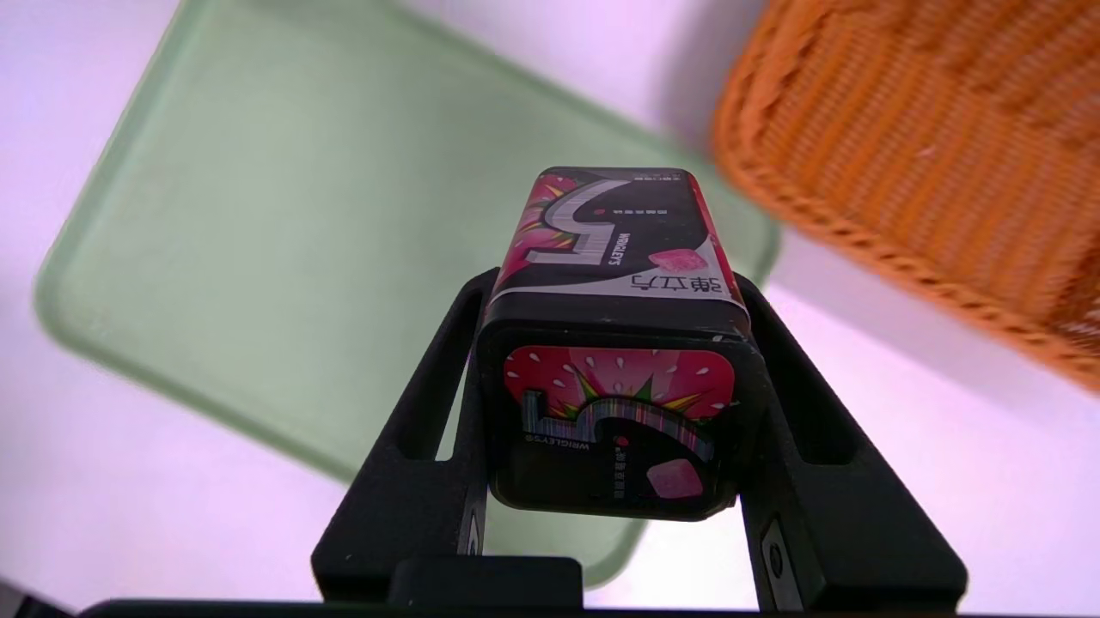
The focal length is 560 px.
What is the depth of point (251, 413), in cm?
33.0
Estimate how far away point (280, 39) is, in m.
0.33
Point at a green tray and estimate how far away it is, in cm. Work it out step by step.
Location: (333, 144)
Edge pixels: (307, 462), (507, 65)
Span in the image = sqrt((507 - 307)**2 + (462 - 65)**2) = 445 px
Actual span ~ 26.7 cm
Distance = focal length * actual span / span in the image = 560 * 26.7 / 445 = 33.6 cm
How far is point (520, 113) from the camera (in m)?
0.34
